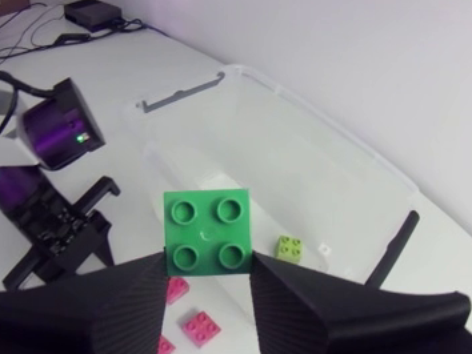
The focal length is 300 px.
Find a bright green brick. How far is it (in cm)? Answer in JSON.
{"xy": [208, 233], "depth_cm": 10.0}
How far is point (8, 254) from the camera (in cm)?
34.9
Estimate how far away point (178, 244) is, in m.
0.100
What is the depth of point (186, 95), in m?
0.347
